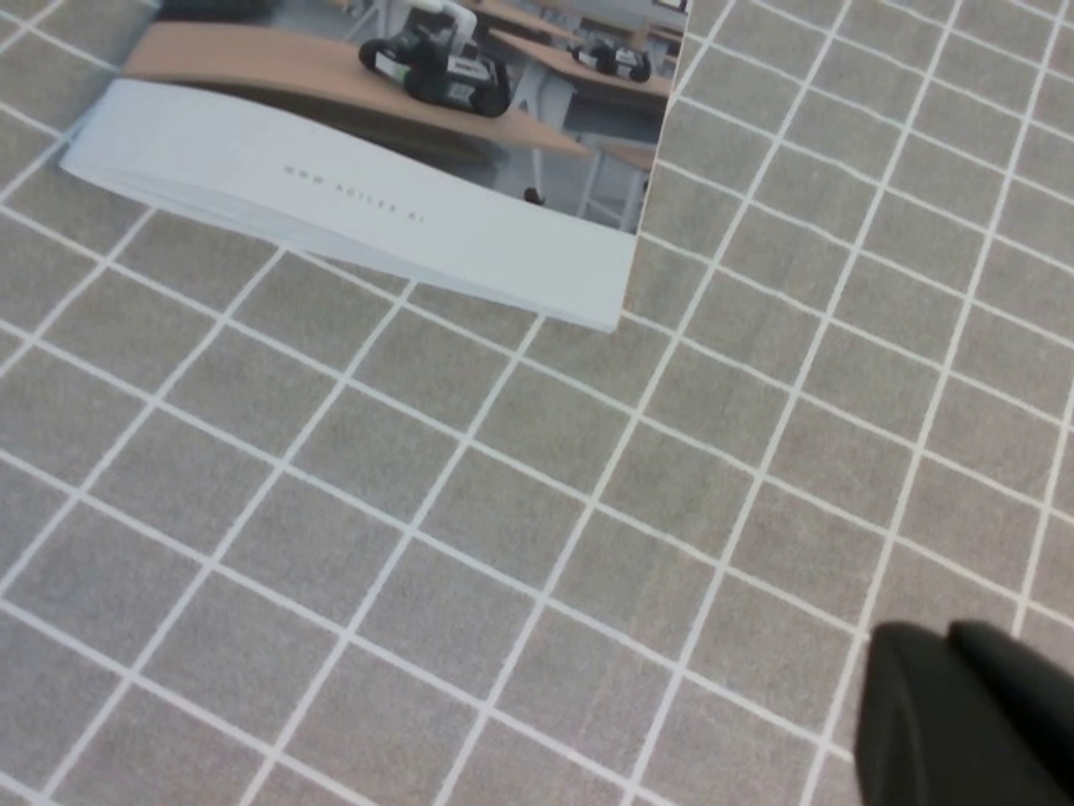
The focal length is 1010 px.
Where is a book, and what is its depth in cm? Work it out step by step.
Location: (460, 146)
Endpoints: (133, 48), (650, 168)
Size in pixels = sqrt((650 - 133)**2 + (168 - 48)**2) = 531 px
Real size ~ 20.7 cm
Depth = focal length * real size / size in pixels = 1010 * 20.7 / 531 = 39.4 cm
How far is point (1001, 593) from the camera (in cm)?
35.1
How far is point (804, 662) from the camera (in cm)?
32.9
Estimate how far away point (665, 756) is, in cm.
30.9
